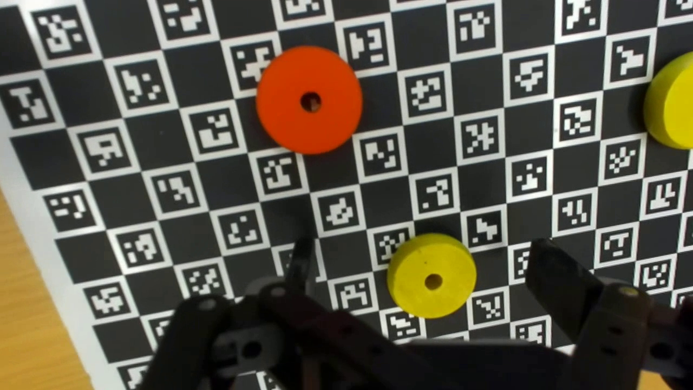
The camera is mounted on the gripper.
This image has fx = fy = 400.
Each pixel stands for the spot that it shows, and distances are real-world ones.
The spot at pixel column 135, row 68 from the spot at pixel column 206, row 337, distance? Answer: It's about 0.097 meters.
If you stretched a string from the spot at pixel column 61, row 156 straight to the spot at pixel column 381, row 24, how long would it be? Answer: Around 0.124 meters.
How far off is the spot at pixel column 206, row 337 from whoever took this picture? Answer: It's 0.094 meters away.
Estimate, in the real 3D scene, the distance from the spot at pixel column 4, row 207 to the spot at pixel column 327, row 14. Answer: Roughly 0.150 meters.
